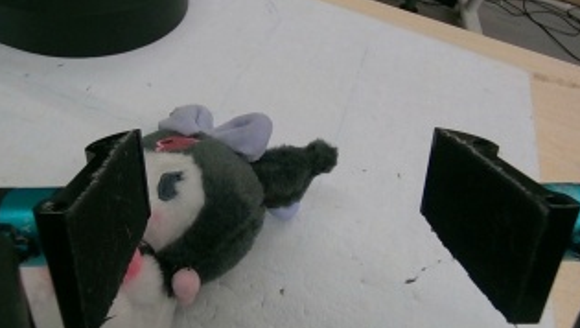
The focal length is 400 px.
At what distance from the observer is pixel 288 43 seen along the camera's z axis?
29.8 centimetres

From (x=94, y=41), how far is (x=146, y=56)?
32 mm

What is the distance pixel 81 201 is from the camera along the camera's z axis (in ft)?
0.227

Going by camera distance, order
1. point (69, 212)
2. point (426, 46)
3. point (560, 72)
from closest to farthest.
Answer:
1. point (69, 212)
2. point (426, 46)
3. point (560, 72)

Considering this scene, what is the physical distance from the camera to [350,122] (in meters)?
0.253

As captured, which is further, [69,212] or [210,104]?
[210,104]

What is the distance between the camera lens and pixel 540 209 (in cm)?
7.4

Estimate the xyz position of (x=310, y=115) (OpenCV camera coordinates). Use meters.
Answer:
(0.012, -0.030, 0.250)

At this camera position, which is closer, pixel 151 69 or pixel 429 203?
pixel 429 203

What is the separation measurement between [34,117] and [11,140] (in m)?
0.019

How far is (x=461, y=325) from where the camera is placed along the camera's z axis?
0.586 ft

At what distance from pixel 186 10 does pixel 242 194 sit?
21.1 cm

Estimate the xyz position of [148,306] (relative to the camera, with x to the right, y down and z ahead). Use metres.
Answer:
(-0.044, 0.045, 0.120)

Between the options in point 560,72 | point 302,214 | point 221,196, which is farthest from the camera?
point 560,72

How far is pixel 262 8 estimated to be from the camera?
32.5 cm

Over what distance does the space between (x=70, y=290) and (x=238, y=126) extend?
106 millimetres

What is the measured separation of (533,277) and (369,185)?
0.476ft

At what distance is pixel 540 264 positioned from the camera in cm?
7.6

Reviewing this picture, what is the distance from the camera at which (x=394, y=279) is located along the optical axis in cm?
18.7

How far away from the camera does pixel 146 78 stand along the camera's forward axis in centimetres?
24.4

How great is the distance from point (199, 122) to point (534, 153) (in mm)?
215

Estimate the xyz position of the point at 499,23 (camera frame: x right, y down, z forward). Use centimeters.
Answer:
(91.5, -61.8, 185.9)

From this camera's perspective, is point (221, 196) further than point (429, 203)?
Yes
